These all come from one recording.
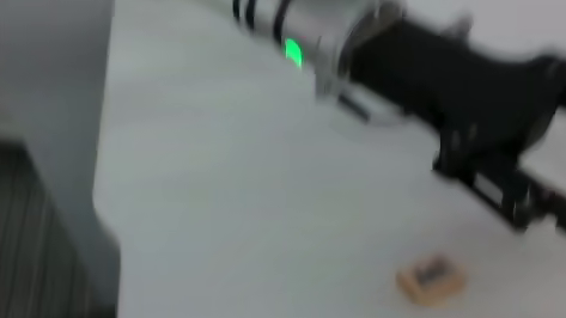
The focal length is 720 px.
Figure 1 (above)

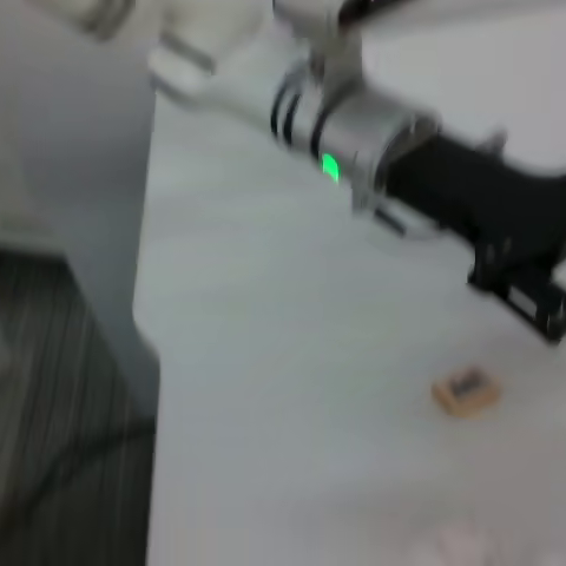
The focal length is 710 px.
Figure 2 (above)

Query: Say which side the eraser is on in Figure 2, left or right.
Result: right
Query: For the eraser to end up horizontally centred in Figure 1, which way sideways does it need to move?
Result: left
